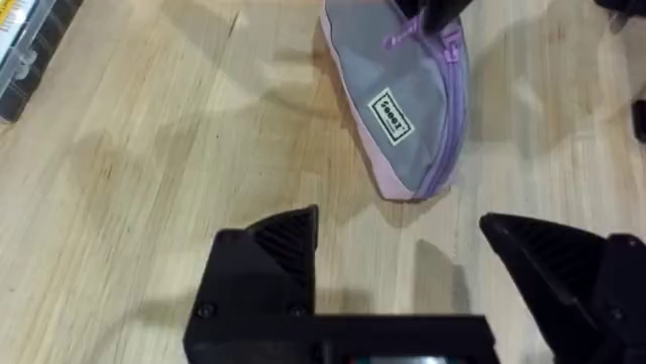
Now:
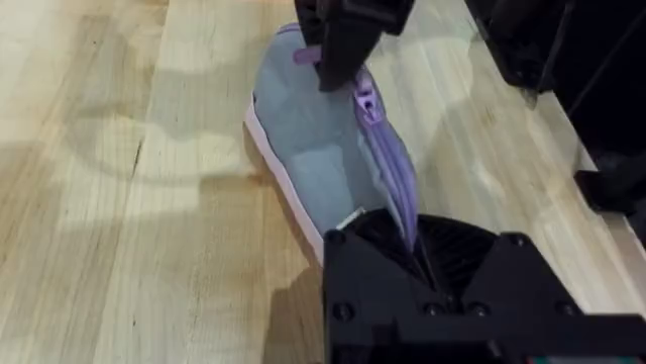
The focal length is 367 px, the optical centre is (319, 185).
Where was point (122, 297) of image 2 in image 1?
[211, 122]
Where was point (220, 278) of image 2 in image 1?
[278, 124]
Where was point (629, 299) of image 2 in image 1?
[637, 220]
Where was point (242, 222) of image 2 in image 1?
[301, 88]
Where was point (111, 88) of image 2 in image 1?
out of view
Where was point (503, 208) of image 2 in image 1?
[537, 120]
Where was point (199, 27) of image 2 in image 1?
out of view
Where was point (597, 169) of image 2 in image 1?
out of view
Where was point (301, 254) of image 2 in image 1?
[342, 120]
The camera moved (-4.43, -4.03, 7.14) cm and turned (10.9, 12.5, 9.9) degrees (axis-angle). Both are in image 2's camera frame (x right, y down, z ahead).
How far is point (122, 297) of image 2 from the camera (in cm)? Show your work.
In image 1: (211, 122)
Lens distortion: small
With the camera's turn undone = (211, 122) rotated by (-10.9, -12.5, -9.9) degrees = (114, 218)
Disparity in y = 218 - 297 = -79 px
Pixels from centre = 218 - 185 = 33 px
Depth = (focal length · move down - pixels from centre · move ahead) / disparity = (367 · (-4.03) - 33 · 7.14) / (-79) = (-1479.01 - 235.62) / (-79) = -1714.63 / (-79) = 21.7 cm
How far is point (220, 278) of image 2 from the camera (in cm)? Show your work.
In image 1: (278, 124)
Lens distortion: small
With the camera's turn undone = (278, 124) rotated by (-10.9, -12.5, -9.9) degrees = (190, 208)
Disparity in y = 208 - 278 = -70 px
Pixels from centre = 208 - 185 = 23 px
Depth = (focal length · move down - pixels from centre · move ahead) / disparity = (367 · (-4.03) - 23 · 7.14) / (-70) = (-1479.01 - 164.22) / (-70) = -1643.23 / (-70) = 23.5 cm
